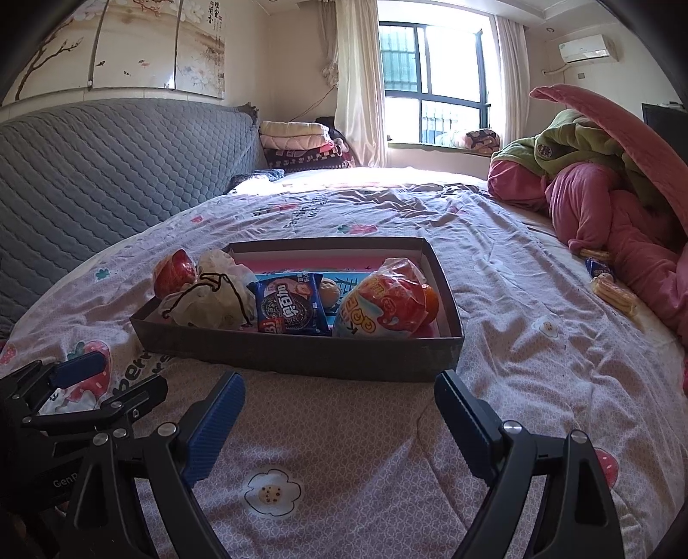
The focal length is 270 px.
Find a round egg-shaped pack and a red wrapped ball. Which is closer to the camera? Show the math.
Round egg-shaped pack: at (385, 303), depth ≈ 15.9 cm
Red wrapped ball: at (174, 271), depth ≈ 22.3 cm
Depths: 15.9 < 22.3
Answer: round egg-shaped pack
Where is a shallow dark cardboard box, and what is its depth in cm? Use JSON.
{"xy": [301, 353], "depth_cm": 17.7}
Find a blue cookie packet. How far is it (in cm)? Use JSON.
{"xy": [290, 303], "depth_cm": 20.3}
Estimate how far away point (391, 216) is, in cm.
55.0
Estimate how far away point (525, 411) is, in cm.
13.4
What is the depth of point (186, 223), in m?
0.608
